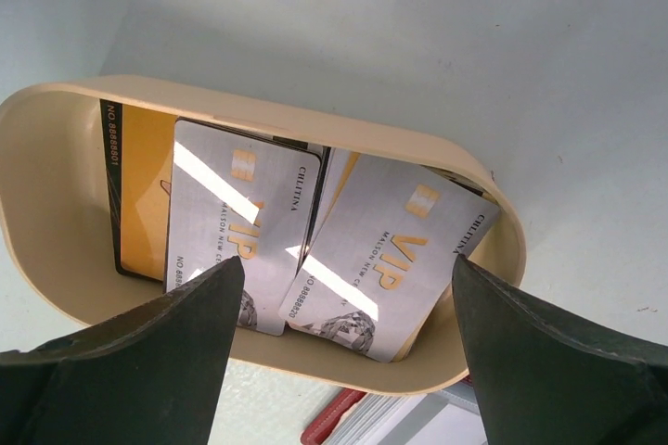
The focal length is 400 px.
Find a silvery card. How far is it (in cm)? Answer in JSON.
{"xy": [244, 180], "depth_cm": 14.9}
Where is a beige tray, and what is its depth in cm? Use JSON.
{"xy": [44, 144], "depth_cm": 15.6}
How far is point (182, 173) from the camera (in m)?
0.151
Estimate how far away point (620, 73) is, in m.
0.144
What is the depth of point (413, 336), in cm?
17.0
